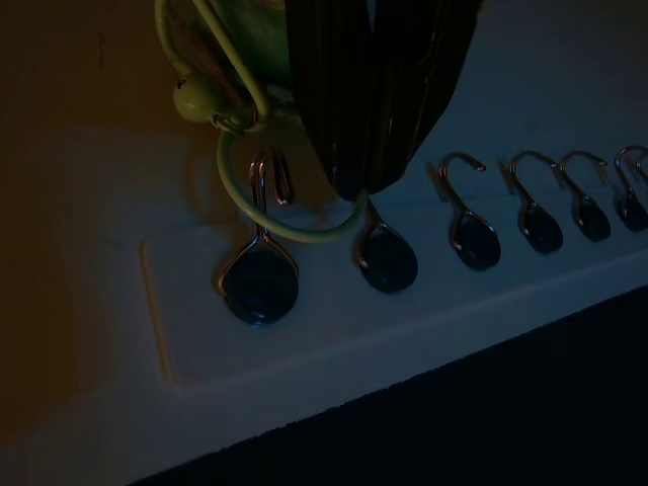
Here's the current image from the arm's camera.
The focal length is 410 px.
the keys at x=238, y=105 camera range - 9.0 centimetres
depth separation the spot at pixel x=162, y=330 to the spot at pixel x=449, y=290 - 3.8 centimetres
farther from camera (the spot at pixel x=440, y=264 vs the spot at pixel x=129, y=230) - the spot at pixel x=440, y=264
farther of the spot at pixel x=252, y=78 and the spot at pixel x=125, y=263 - the spot at pixel x=125, y=263
